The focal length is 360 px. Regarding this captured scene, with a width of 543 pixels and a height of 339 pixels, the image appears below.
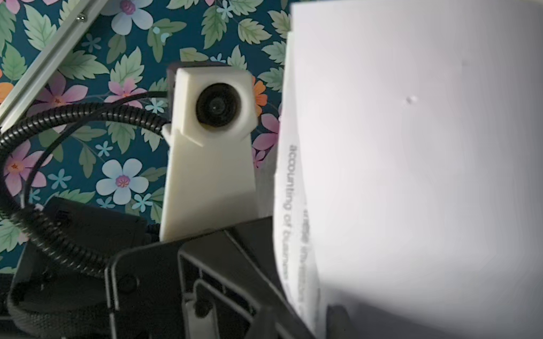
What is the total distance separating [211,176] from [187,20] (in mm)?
549

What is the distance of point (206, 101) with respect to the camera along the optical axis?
161 millimetres

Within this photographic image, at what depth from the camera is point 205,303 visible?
0.492ft

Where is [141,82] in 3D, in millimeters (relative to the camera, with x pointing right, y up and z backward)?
(-234, 150, -651)

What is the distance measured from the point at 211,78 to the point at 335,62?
0.091 m

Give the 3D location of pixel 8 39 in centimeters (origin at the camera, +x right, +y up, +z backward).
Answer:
(-40.2, 18.9, -55.3)

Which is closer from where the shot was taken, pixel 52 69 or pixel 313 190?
pixel 313 190

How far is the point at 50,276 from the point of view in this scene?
208 mm

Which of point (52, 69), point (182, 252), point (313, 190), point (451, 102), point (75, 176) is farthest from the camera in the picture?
point (75, 176)

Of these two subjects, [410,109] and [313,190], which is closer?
[410,109]

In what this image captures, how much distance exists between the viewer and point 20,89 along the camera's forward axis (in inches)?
22.02

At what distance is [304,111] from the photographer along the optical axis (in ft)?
0.284

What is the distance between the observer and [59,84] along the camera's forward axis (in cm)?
60.4

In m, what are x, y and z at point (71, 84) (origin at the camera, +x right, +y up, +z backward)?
(-0.335, 0.137, -0.612)

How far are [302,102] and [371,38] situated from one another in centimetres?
2.3

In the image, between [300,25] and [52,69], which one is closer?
[300,25]

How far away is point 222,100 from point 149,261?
0.072 metres

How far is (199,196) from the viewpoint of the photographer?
175 mm

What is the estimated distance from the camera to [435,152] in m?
0.072

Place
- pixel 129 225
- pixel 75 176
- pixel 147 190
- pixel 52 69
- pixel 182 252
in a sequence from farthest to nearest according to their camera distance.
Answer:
pixel 147 190
pixel 75 176
pixel 52 69
pixel 129 225
pixel 182 252

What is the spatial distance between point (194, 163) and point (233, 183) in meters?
0.021

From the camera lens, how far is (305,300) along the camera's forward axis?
0.107 metres

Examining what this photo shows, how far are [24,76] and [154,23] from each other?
0.697ft
